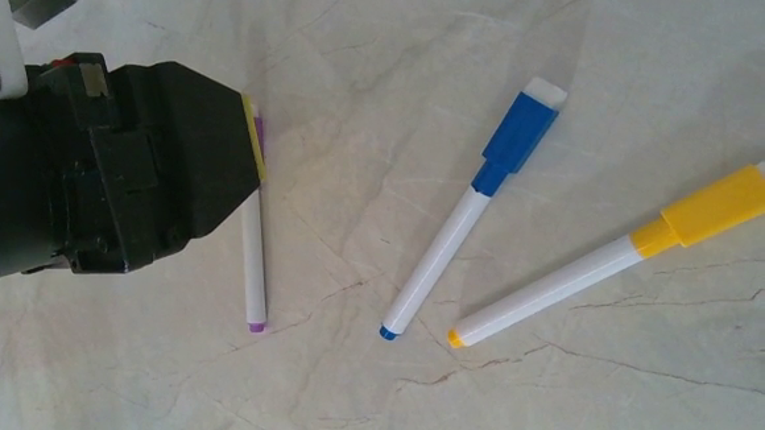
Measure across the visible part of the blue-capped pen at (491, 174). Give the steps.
True size: about 11.2 cm
Edges: (383, 337), (551, 84)
Size in the image = sqrt((551 - 383)^2 + (337 - 84)^2) = 304 px
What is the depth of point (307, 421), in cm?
26.1
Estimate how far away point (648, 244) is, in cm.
15.3
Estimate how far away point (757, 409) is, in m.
0.15
